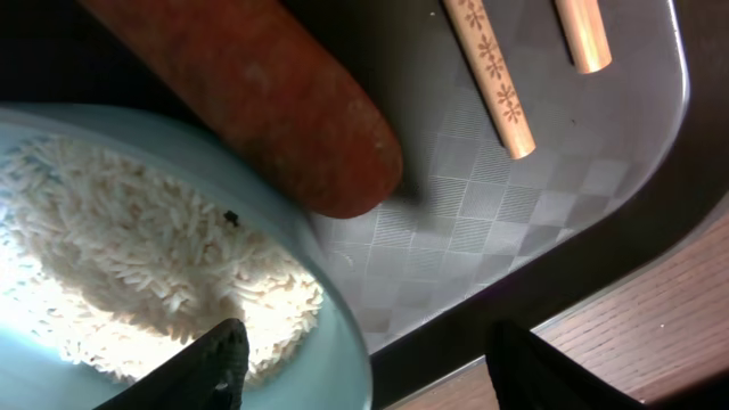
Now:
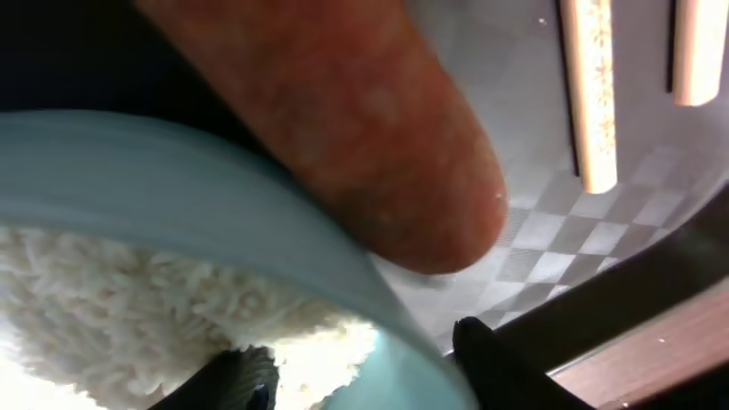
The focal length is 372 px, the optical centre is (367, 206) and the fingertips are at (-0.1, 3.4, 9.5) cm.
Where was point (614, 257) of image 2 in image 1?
[570, 229]
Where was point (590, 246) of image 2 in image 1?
[540, 217]
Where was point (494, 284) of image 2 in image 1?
[451, 253]
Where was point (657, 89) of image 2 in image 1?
[562, 64]
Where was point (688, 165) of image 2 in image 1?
[620, 134]
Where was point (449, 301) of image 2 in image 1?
[410, 270]
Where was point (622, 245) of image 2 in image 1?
[575, 216]
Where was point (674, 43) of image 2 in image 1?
[561, 21]
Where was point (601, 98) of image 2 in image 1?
[494, 71]
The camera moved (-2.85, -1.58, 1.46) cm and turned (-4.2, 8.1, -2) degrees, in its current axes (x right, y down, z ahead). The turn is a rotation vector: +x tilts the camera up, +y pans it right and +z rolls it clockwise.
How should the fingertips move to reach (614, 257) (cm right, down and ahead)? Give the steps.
Match in image 1: (570, 229)
Lens distortion: small
Corrected for the turn = (570, 229) rotated by (4.2, -8.1, 2) degrees = (505, 207)
Shift in x = 505 - 614 = -109 px
Pixels from centre = 505 - 367 = 138 px
Depth = (focal length * move right - pixels from centre * move ahead) / shift = (372 * (-2.85) - 138 * 1.46) / (-109) = (-1060.2 - 201.48) / (-109) = -1261.68 / (-109) = 11.6 cm
Right of the camera = (x - centre x) * depth / focal length = (614 - 367) * 11.6 / 372 = 7.7 cm
Down from the camera = (y - centre y) * depth / focal length = (257 - 206) * 11.6 / 372 = 1.6 cm
From the fingertips = (right, down, depth) - fingertips = (7.7, 1.6, 11.6) - (-0.1, 3.4, 9.5) = (7.8, -1.8, 2.1) cm
Between the fingers? no
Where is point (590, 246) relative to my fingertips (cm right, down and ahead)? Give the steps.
Match in image 1: (540, 217)
Lens distortion: small
Corrected for the turn = (540, 217) rotated by (4.2, -8.1, 2) degrees = (480, 195)
Shift in x = 480 - 590 = -110 px
Pixels from centre = 480 - 367 = 113 px
Depth = (focal length * move right - pixels from centre * move ahead) / shift = (372 * (-2.85) - 113 * 1.46) / (-110) = (-1060.2 - 164.98) / (-110) = -1225.18 / (-110) = 11.1 cm
Right of the camera = (x - centre x) * depth / focal length = (590 - 367) * 11.1 / 372 = 6.7 cm
Down from the camera = (y - centre y) * depth / focal length = (246 - 206) * 11.1 / 372 = 1.2 cm
From the fingertips = (right, down, depth) - fingertips = (6.7, 1.2, 11.1) - (-0.1, 3.4, 9.5) = (6.8, -2.2, 1.6) cm
Between the fingers? no
